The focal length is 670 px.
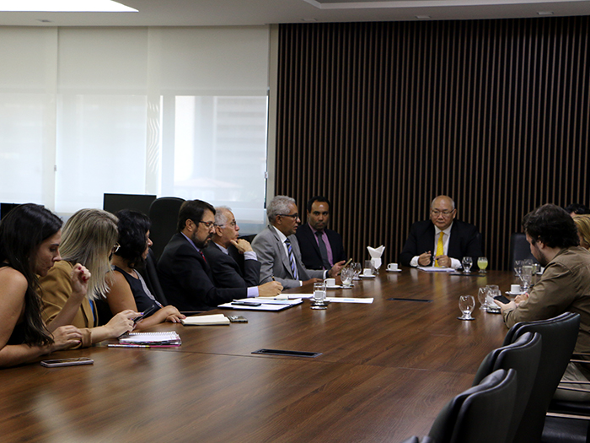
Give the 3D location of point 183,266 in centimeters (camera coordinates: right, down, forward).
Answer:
(-75, 30, 450)

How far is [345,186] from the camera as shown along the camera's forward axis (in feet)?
27.0

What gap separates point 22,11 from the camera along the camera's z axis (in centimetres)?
788

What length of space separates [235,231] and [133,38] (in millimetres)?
4476

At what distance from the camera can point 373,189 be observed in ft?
26.8

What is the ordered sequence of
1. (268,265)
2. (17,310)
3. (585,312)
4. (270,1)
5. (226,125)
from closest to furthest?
(17,310), (585,312), (268,265), (270,1), (226,125)

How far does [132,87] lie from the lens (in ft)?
28.3

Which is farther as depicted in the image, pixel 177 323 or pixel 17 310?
pixel 177 323

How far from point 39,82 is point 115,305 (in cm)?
623

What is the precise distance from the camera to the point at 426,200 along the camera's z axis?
315 inches

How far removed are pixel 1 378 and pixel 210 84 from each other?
6.51m

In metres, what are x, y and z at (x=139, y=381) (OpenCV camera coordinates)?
(-0.53, 0.54, 2.28)

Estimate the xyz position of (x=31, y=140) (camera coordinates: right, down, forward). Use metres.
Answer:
(-3.47, -1.07, 8.88)

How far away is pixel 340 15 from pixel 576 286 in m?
5.10

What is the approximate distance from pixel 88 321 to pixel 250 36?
5868mm

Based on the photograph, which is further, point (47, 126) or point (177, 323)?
point (47, 126)

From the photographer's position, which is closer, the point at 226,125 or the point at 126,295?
the point at 126,295

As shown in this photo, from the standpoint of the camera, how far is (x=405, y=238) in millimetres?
8086

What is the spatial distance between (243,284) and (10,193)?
212 inches

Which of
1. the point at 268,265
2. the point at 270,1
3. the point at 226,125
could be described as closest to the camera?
the point at 268,265

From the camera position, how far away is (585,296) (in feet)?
10.7

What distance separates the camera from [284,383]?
2307 millimetres

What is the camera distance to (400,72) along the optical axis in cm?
800
